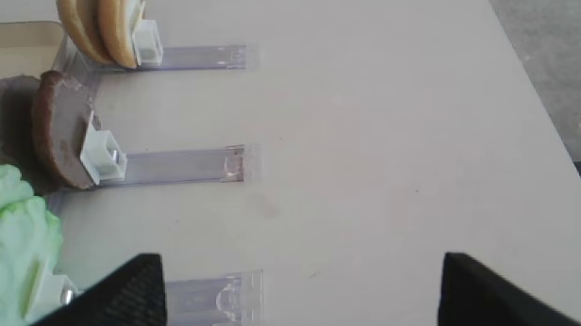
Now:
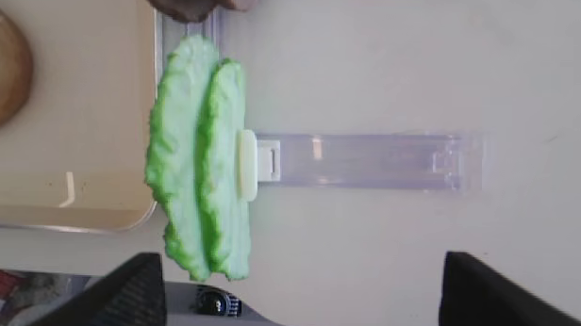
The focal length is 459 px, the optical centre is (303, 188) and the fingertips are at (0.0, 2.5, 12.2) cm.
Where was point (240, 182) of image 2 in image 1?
[27, 303]
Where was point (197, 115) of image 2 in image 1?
out of view
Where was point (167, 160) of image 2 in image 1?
out of view
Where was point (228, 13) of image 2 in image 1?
[67, 207]
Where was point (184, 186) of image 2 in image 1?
out of view
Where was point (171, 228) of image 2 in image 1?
out of view
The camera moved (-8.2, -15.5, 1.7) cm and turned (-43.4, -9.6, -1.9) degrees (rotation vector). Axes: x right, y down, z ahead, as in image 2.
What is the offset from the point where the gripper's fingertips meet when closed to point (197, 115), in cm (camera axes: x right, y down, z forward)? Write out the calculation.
In image 1: out of view, so can't triangulate
Depth ≈ 20.0 cm
Right of the camera = (x - centre x) * depth / focal length = (197 - 303) * 20.0 / 459 = -4.6 cm
Down from the camera = (y - centre y) * depth / focal length = (115 - 188) * 20.0 / 459 = -3.2 cm
From the fingertips = (right, down, depth) - fingertips = (-4.6, -3.2, 20.0) - (0.0, 2.5, 12.2) = (-4.6, -5.7, 7.8) cm
Would closing now pinch that exact spot? no
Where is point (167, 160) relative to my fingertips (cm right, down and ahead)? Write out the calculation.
In image 1: out of view, so can't triangulate
Depth ≈ 17.2 cm
Right of the camera = (x - centre x) * depth / focal length = (167 - 303) * 17.2 / 459 = -5.1 cm
Down from the camera = (y - centre y) * depth / focal length = (160 - 188) * 17.2 / 459 = -1.0 cm
From the fingertips = (right, down, depth) - fingertips = (-5.1, -1.0, 17.2) - (0.0, 2.5, 12.2) = (-5.1, -3.5, 5.0) cm
Would closing now pinch that exact spot? no
